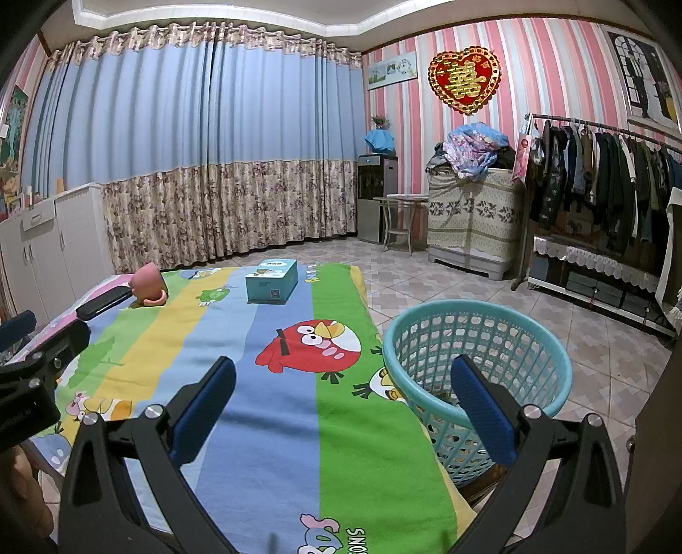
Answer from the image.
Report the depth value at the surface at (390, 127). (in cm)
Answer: 273.3 cm
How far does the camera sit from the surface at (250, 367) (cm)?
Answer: 27.8 cm
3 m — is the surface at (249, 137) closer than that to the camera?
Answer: yes
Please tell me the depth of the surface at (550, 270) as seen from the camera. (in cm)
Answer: 149.0 cm
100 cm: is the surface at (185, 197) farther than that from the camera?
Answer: yes
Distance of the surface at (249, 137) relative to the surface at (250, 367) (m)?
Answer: 2.603 m
